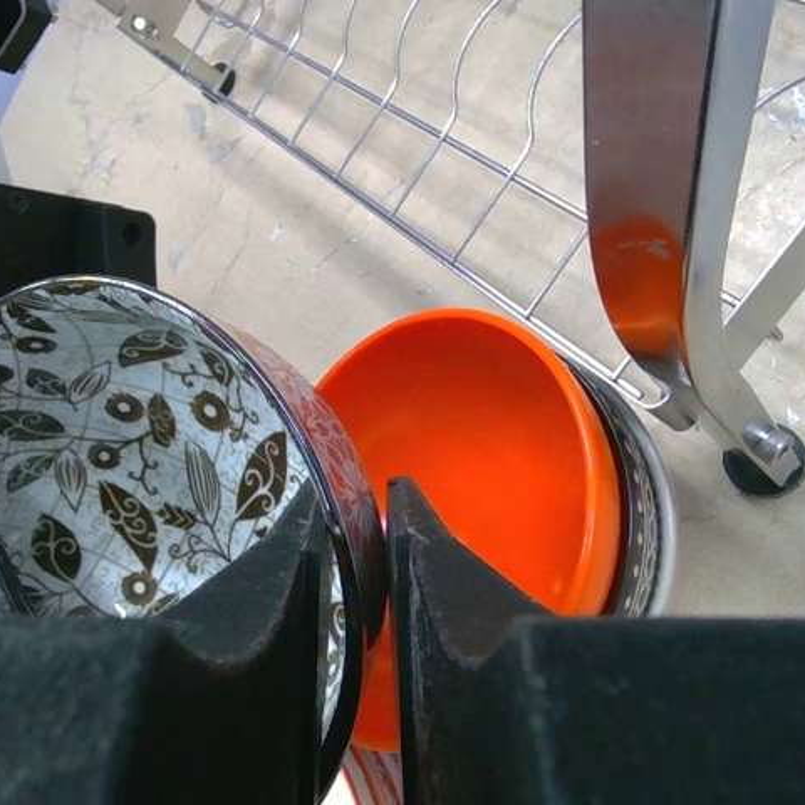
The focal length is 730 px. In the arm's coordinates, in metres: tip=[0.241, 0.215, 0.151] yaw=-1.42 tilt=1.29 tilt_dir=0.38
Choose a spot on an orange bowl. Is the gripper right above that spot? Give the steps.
Orange bowl: pixel (455, 394)
Spot straight below the gripper: (520, 531)
Error right in the image ~ -0.013 m
Error up in the image ~ 0.040 m
Image right, in the arm's axes = (cos(yaw), sin(yaw)) = (cos(-1.42), sin(-1.42)) = (0.150, -0.989)
Image up, in the arm's axes = (-sin(yaw), cos(yaw)) = (0.989, 0.150)
Move = error right * image right + error up * image up = -0.013 * (0.150, -0.989) + 0.040 * (0.989, 0.150) = (0.038, 0.019) m
Goal = tip + move = (0.241, 0.215) + (0.038, 0.019) = (0.279, 0.234) m
Distance to move = sqrt(0.038**2 + 0.019**2) = 0.042 m
Lined up (within 0.02 m)? 0.042 >= 0.02, so no
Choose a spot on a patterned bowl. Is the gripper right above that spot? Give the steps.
Patterned bowl: pixel (138, 435)
Spot straight below the gripper: (520, 531)
Error right in the image ~ -0.050 m
Error up in the image ~ 0.016 m
Image right, in the arm's axes = (cos(yaw), sin(yaw)) = (cos(-1.42), sin(-1.42)) = (0.150, -0.989)
Image up, in the arm's axes = (-sin(yaw), cos(yaw)) = (0.989, 0.150)
Move = error right * image right + error up * image up = -0.050 * (0.150, -0.989) + 0.016 * (0.989, 0.150) = (0.008, 0.052) m
Goal = tip + move = (0.241, 0.215) + (0.008, 0.052) = (0.249, 0.267) m
Distance to move = sqrt(0.008**2 + 0.052**2) = 0.053 m
Lined up (within 0.02 m)? 0.053 >= 0.02, so no
